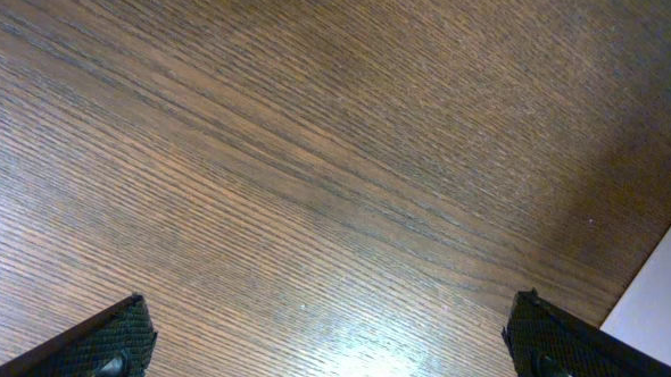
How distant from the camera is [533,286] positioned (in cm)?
17.8

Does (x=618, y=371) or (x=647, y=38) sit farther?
(x=647, y=38)

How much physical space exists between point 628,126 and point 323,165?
14.3 centimetres

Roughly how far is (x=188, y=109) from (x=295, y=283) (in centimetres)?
8.2

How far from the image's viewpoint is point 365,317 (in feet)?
0.545

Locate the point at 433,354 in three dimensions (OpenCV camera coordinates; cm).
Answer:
(4.7, 7.9, 17.6)

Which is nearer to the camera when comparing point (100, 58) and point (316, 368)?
point (100, 58)

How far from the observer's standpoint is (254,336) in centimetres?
15.9

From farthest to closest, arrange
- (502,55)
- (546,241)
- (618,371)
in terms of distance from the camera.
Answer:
(546,241), (502,55), (618,371)

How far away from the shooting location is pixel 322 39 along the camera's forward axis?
139 mm

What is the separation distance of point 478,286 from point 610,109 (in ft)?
0.330

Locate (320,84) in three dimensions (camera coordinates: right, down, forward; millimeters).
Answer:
(-6, -40, 142)

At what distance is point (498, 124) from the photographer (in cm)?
15.8

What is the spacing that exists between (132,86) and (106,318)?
8.7 cm

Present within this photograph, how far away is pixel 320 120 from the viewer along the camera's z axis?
0.145 metres

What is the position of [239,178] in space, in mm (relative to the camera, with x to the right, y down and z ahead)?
(-38, -4, 144)

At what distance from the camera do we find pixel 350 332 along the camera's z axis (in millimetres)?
166

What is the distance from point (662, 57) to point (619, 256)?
9.5cm

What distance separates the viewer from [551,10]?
5.99 inches

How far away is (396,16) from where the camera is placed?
0.142 m

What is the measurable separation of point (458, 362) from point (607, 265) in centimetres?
8.9

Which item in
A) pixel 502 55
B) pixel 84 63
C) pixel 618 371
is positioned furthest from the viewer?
pixel 502 55

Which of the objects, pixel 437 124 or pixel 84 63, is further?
pixel 437 124
